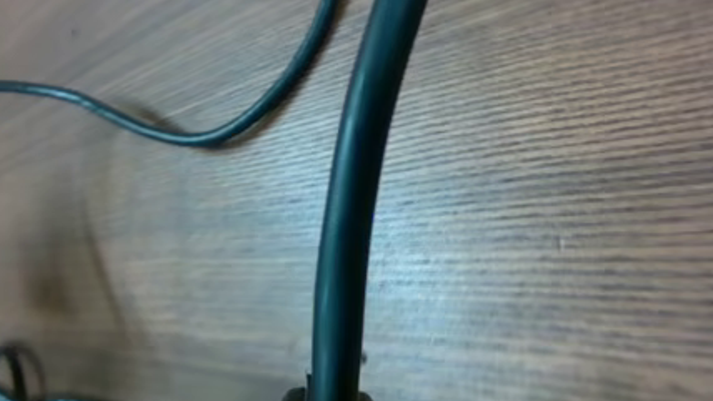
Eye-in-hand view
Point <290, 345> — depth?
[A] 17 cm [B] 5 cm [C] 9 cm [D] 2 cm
[A]
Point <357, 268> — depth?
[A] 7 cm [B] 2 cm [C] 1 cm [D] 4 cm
[A]
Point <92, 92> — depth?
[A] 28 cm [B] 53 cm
[A]
